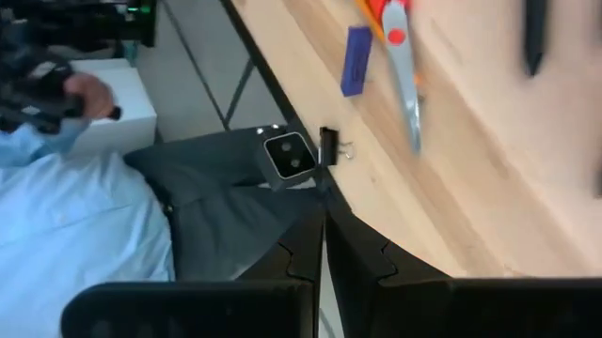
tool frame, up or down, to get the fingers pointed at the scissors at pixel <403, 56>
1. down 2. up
2

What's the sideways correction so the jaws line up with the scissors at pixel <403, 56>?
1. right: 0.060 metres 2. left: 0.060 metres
1

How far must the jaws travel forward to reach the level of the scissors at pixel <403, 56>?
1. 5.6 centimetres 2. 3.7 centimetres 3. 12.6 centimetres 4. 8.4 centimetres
3

